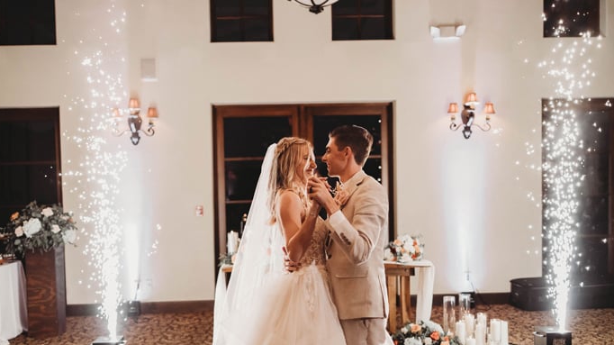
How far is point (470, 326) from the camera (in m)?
5.699
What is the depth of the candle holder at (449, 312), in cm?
568.6
